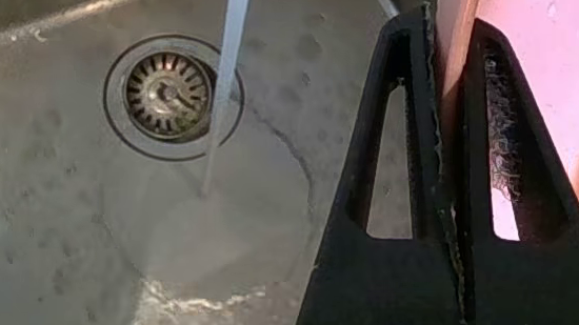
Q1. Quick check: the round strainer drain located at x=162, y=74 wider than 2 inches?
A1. Yes

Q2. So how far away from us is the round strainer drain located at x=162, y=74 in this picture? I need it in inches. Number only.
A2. 22.5

